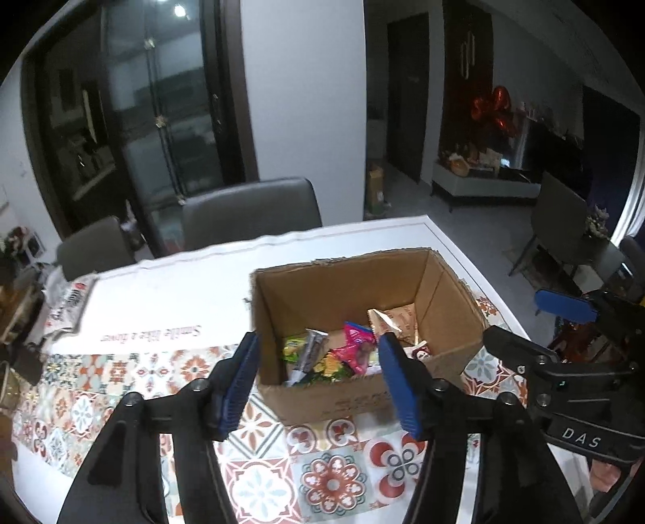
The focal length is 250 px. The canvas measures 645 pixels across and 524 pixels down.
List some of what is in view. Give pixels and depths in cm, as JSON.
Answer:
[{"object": "open cardboard box", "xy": [355, 393], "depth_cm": 21.1}]

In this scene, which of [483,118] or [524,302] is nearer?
[524,302]

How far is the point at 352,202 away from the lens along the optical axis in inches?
57.41

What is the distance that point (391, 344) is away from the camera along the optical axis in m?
0.11

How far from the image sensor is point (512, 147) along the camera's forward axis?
1.97 m

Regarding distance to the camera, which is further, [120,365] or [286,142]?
[286,142]

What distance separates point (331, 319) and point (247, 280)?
21.8 cm

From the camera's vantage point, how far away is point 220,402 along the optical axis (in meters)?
0.07

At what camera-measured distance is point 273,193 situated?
60.9cm

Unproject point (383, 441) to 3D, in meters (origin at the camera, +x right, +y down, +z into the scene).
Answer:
(0.083, 0.217, 0.261)

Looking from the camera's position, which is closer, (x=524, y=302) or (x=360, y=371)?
(x=360, y=371)

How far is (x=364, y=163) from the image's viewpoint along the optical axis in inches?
51.03

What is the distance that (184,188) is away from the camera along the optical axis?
4.160ft

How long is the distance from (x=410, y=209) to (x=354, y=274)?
208.1 centimetres

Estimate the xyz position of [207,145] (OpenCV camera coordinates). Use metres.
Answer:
(-0.617, -0.706, 1.126)

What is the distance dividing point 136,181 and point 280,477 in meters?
1.61

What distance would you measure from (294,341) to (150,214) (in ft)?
4.91

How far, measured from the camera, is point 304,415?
24.3 centimetres
